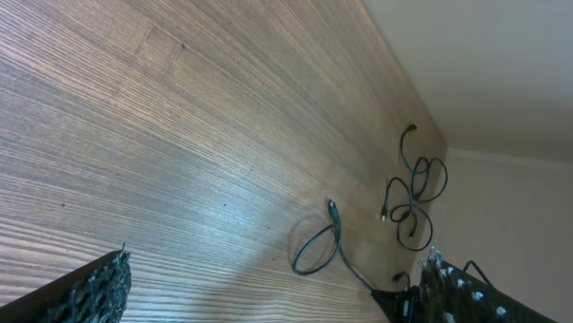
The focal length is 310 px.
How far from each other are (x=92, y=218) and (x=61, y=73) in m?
0.14

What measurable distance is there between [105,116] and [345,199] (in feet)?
1.50

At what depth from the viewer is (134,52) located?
0.999ft

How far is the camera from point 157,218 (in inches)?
13.71

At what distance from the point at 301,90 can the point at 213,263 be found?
0.935 feet

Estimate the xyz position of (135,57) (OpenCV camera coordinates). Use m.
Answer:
(-0.153, -0.105, 0.306)

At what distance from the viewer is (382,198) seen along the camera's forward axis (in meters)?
0.74

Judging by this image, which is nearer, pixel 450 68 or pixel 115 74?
pixel 115 74

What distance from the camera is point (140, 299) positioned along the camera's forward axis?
1.144ft

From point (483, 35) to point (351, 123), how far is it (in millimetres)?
268

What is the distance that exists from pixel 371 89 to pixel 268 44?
0.28 metres

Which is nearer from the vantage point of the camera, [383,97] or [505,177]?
[383,97]

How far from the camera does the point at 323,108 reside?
0.53 meters

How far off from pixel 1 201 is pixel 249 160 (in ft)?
0.86

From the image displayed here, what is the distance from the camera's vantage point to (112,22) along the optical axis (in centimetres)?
28.7

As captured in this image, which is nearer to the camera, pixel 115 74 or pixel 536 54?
pixel 115 74

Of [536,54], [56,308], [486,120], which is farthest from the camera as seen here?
[486,120]

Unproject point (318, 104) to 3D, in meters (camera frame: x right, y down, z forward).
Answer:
(0.053, -0.096, 0.517)

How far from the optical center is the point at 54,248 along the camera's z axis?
0.922 feet

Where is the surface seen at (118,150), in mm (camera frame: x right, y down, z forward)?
(-171, -11, 308)

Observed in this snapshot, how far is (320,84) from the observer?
0.51 meters

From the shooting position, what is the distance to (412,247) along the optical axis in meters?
0.92

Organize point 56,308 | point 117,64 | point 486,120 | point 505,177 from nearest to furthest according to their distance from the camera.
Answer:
1. point 56,308
2. point 117,64
3. point 486,120
4. point 505,177
